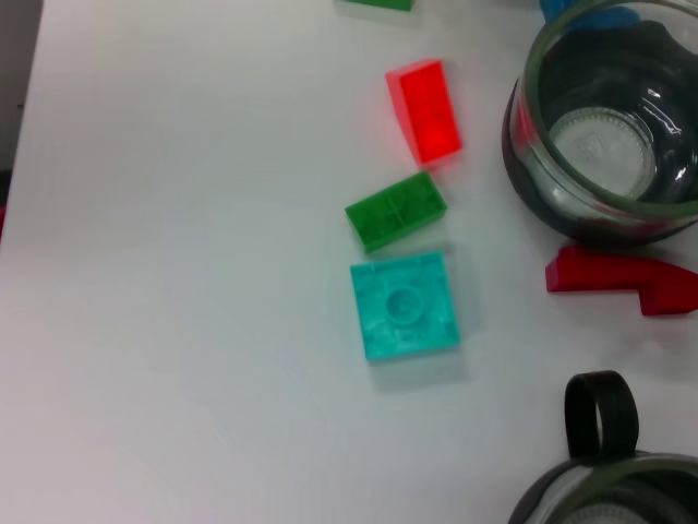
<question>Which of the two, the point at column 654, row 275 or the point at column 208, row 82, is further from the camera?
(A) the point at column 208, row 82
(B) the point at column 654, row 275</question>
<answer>A</answer>
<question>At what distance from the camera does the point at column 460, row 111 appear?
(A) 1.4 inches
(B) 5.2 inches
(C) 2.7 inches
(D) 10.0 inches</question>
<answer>D</answer>
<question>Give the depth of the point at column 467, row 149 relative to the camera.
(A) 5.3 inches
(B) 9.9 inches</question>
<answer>B</answer>
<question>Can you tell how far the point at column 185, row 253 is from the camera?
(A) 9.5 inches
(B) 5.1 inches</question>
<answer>A</answer>
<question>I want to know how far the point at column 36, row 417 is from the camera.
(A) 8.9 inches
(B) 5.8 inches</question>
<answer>A</answer>
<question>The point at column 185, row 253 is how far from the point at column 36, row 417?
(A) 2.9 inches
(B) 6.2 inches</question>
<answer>A</answer>
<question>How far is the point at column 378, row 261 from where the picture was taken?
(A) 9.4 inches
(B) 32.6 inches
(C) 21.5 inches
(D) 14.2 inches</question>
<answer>A</answer>
